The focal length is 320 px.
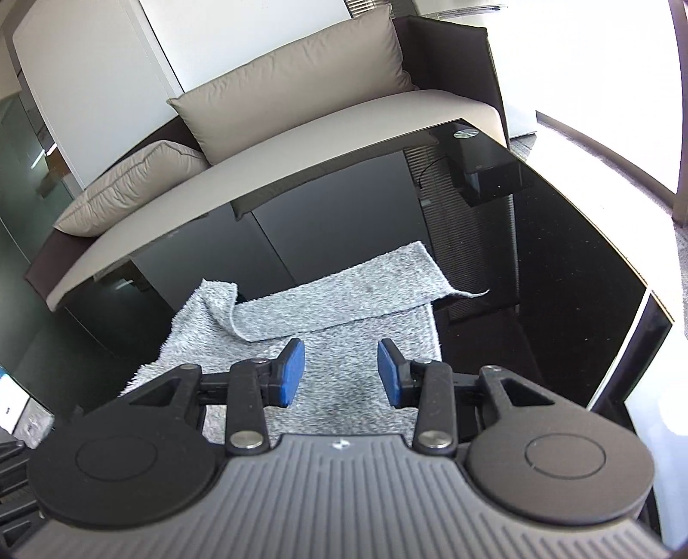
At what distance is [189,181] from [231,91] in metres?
0.396

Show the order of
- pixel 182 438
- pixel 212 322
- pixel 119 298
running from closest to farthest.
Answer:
pixel 182 438 → pixel 212 322 → pixel 119 298

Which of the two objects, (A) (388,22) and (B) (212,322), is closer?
(B) (212,322)

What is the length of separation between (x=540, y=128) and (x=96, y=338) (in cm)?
196.4

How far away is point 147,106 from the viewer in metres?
1.301

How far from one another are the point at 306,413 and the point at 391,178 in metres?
0.296

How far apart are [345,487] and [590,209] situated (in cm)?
118.7

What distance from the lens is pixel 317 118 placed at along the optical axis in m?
1.119

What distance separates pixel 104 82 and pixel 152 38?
38.9 centimetres

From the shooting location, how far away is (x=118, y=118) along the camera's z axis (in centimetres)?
131.2

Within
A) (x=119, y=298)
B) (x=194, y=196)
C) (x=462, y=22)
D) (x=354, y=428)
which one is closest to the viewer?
(x=354, y=428)

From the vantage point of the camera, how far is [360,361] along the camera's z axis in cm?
18.9

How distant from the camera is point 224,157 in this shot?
123.8cm

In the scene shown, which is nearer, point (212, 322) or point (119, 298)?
point (212, 322)

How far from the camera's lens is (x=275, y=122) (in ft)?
3.697

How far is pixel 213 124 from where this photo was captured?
44.45 inches

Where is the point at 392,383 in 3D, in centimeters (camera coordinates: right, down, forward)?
(1.6, 3.6, 9.7)

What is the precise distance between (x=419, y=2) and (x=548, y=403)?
58.96 inches

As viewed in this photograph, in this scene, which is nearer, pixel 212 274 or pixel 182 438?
pixel 182 438

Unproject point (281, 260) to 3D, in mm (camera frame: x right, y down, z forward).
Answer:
(-62, -12, 325)

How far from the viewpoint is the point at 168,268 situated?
17.69 inches

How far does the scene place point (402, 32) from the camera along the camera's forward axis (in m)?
0.981

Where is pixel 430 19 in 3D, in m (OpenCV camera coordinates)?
(0.292, -0.832, 0.778)
